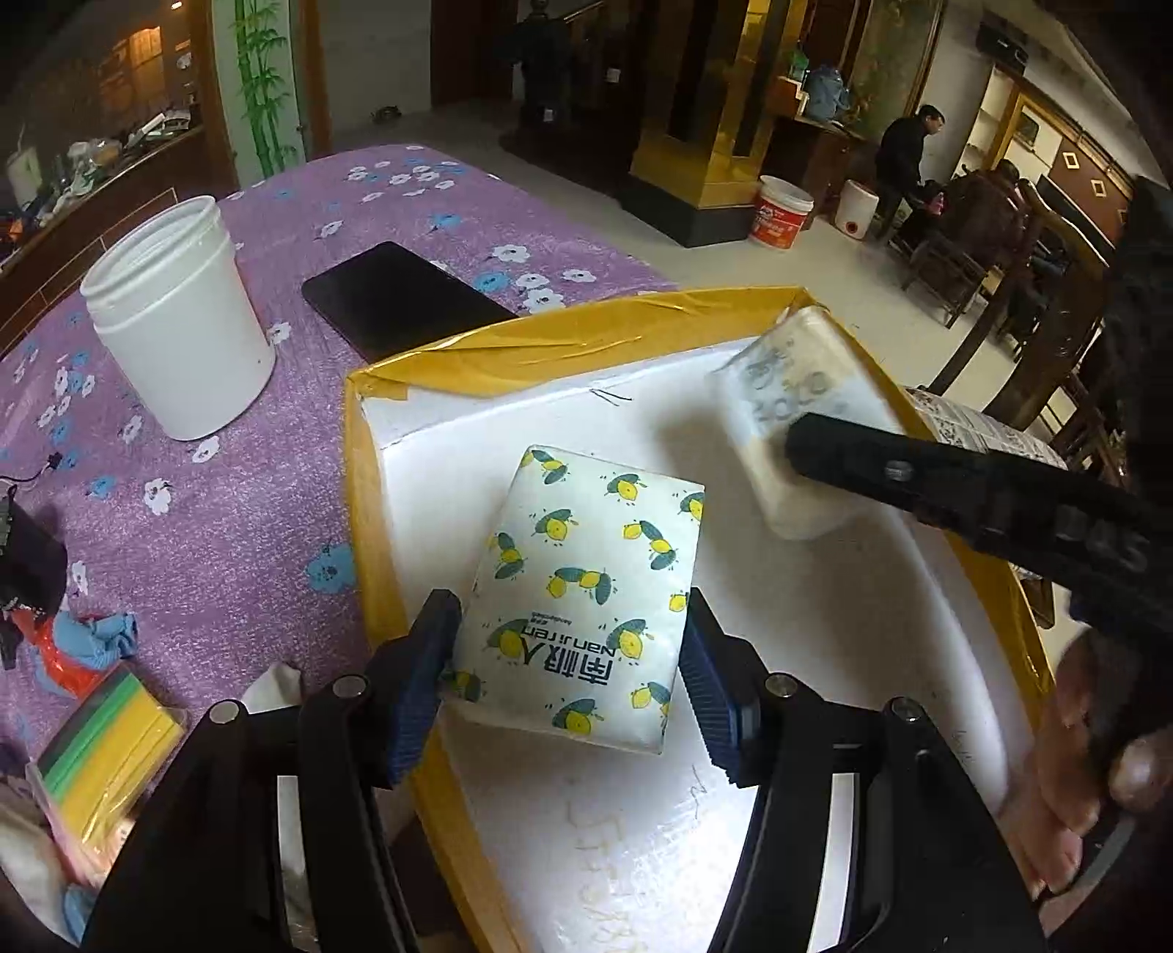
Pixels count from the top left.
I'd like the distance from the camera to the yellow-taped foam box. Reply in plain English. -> The yellow-taped foam box has a depth from the camera of 174 mm.
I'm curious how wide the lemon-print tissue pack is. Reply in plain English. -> The lemon-print tissue pack is roughly 50 mm across.
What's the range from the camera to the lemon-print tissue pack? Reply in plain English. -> From the viewpoint of this photo, the lemon-print tissue pack is 101 mm away.
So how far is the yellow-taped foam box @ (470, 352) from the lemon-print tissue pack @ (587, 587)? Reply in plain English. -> Measured point to point, the yellow-taped foam box and the lemon-print tissue pack are 114 mm apart.
